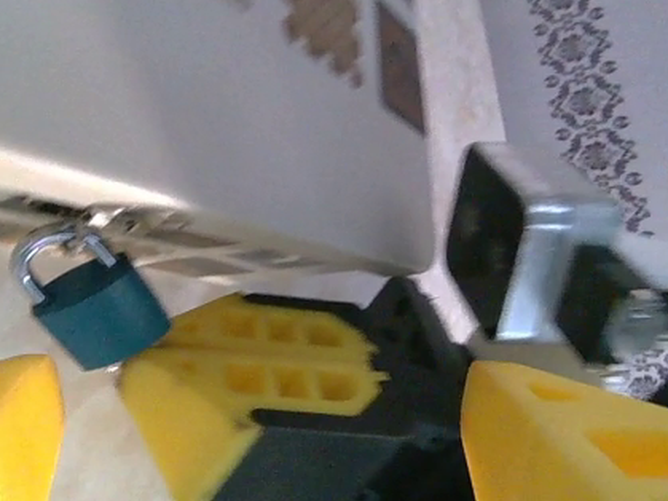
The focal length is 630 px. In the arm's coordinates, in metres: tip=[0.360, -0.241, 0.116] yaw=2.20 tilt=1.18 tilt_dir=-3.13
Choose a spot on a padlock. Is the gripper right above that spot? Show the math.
Padlock: at (99, 308)
Where the gripper would land: (174, 393)
Error right in the image: about 0.013 m, after correcting for the viewing angle (in raw pixels, the point is left of the landing spot)
Error up in the image: about 0.019 m
Image right, in the arm's axes = (cos(yaw), sin(yaw)) = (cos(2.20), sin(2.20)) = (-0.589, 0.808)
Image up, in the arm's axes = (-sin(yaw), cos(yaw)) = (-0.808, -0.589)
Move = error right * image right + error up * image up = 0.013 * (-0.589, 0.808) + 0.019 * (-0.808, -0.589) = (-0.023, -0.001) m
New position = tip + move = (0.360, -0.241) + (-0.023, -0.001) = (0.337, -0.242) m
Distance to move = sqrt((-0.023)^2 + (-0.001)^2) = 0.023 m
Lined up (within 0.02 m)? 0.023 >= 0.02, so no
